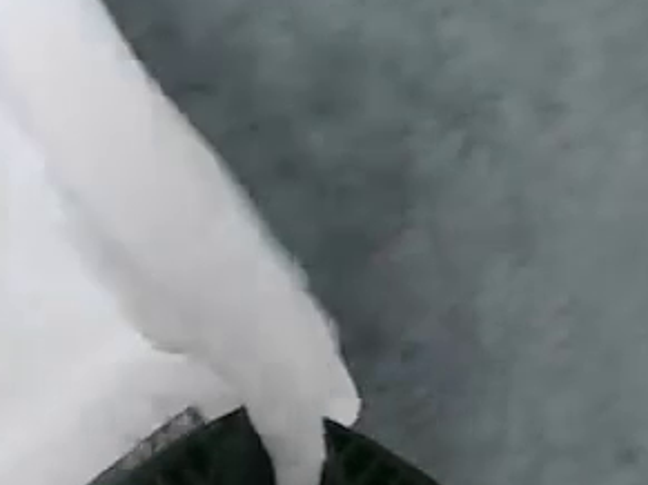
(1) If I'm looking through this camera, how far away is point (261, 54)?
Solution: As far as I can tell, point (261, 54) is 20.1 centimeters from the camera.
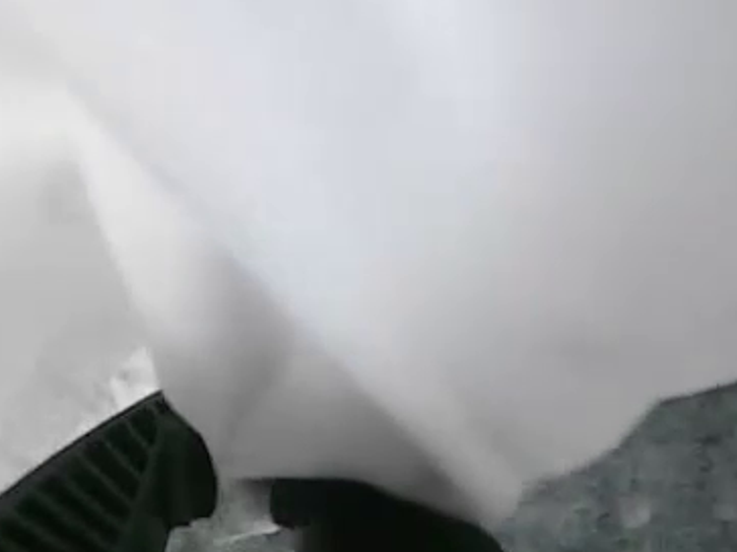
(2) If I'm looking through this camera, how far away is point (313, 524)?
Solution: As far as I can tell, point (313, 524) is 10.3 centimeters from the camera.
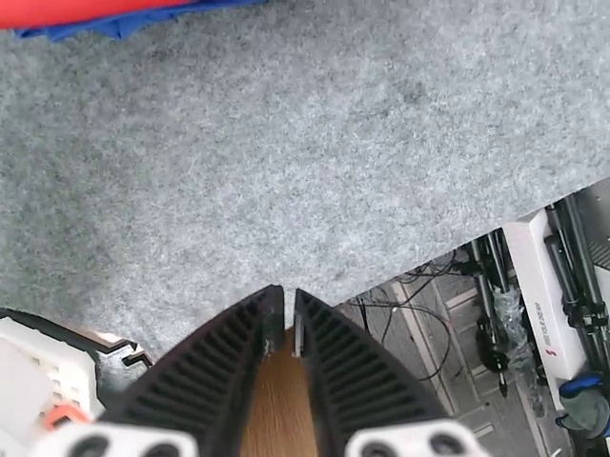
(3) If I'm looking through this camera, how far away is point (71, 297)?
Solution: As far as I can tell, point (71, 297) is 24.5 centimeters from the camera.
